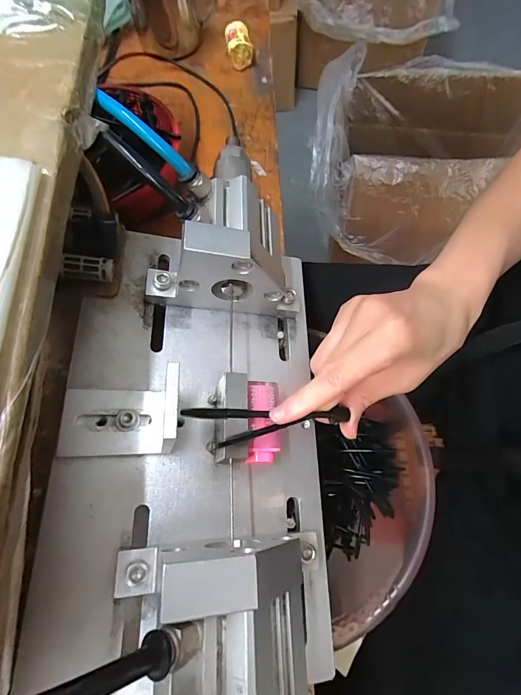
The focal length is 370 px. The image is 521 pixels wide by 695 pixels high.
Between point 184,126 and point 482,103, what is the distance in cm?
83.1

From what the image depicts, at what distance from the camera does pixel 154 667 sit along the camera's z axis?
13.2 centimetres

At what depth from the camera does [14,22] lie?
20.5 centimetres

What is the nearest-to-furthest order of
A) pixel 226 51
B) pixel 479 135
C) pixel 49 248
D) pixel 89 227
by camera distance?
pixel 49 248
pixel 89 227
pixel 226 51
pixel 479 135

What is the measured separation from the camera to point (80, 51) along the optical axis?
19.9 cm

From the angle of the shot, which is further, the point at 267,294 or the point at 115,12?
the point at 115,12

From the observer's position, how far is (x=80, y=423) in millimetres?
210

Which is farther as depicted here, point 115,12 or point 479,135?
point 479,135

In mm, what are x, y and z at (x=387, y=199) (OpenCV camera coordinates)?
(257, -299, 726)

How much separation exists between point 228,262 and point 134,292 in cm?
8.0

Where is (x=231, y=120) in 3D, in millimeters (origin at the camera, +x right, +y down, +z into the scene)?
(-29, -234, 377)

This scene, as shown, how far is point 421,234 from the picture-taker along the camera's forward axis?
2.583ft

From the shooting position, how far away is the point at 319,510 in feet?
0.758

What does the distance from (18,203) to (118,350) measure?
10.2 centimetres

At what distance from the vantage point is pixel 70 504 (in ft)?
0.663

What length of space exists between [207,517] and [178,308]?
0.135 metres

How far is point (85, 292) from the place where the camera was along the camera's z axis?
0.240 metres

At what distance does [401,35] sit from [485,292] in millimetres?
1304

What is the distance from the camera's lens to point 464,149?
0.984m

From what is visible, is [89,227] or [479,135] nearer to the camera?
[89,227]

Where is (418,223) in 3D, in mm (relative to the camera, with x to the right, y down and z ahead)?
(336, -262, 759)

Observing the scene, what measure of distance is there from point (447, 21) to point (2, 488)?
1.645 m

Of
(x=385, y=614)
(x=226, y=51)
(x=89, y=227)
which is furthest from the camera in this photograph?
(x=226, y=51)
